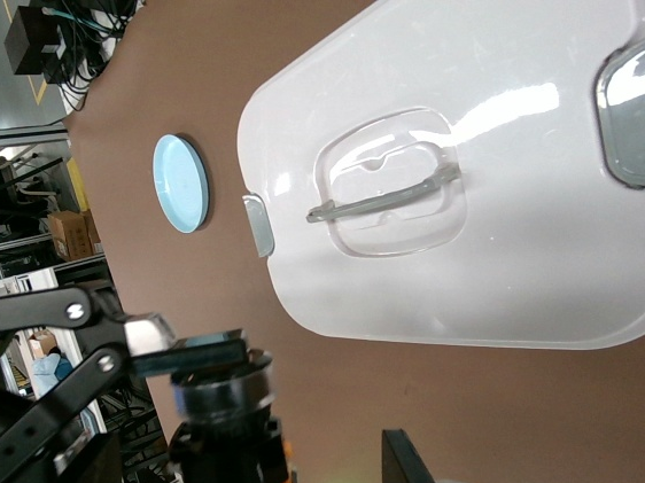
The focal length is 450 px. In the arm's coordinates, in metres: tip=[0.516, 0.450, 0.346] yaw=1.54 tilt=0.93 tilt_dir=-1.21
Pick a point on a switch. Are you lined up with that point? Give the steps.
Switch: at (233, 453)
Where the gripper would land if it went straight down: (504, 286)
Error right in the image: about -0.014 m
Error up in the image: about -0.019 m
Image right, in the arm's axes = (cos(yaw), sin(yaw)) = (cos(1.54), sin(1.54)) = (0.031, 1.000)
Image up, in the arm's axes = (-sin(yaw), cos(yaw)) = (-1.000, 0.031)
Move = error right * image right + error up * image up = -0.014 * (0.031, 1.000) + (-0.019) * (-1.000, 0.031) = (0.019, -0.015) m
Target = tip + move = (0.516, 0.450) + (0.019, -0.015) = (0.535, 0.435) m
Length of the move = sqrt(0.019^2 + (-0.015)^2) = 0.024 m
Lined up (within 0.02 m)? 0.024 >= 0.02, so no
